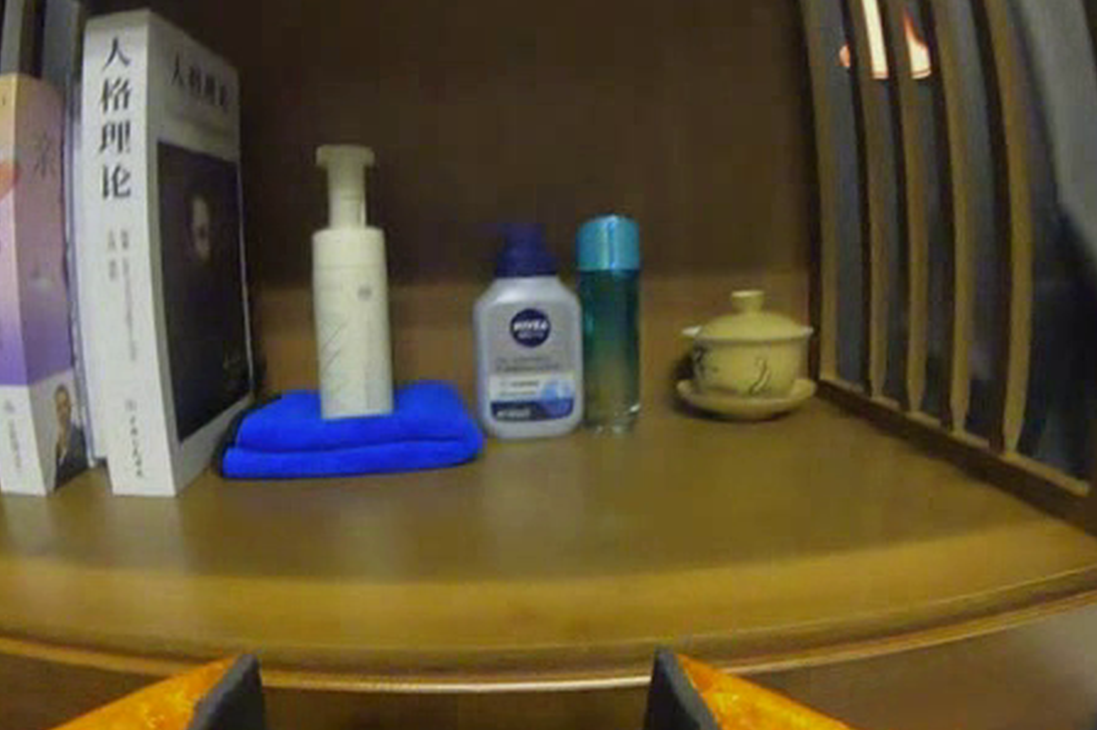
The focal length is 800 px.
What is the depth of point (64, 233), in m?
0.38
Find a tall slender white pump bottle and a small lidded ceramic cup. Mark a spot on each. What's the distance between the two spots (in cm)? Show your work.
Tall slender white pump bottle: pixel (348, 285), depth ≈ 44.7 cm
Small lidded ceramic cup: pixel (748, 356), depth ≈ 44.8 cm
Offset across the image ≈ 23.4 cm
Depth offset = 44.8 - 44.7 = 0.1 cm
Straight-line distance = sqrt(offset across the image^2 + depth offset^2) = sqrt(23.4^2 + 0.1^2) = 23.4 cm
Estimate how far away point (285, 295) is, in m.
0.55
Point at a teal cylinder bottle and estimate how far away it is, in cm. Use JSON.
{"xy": [613, 317], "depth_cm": 44.9}
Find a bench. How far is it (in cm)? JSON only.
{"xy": [459, 542], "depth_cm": 30.2}
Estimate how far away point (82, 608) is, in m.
0.24
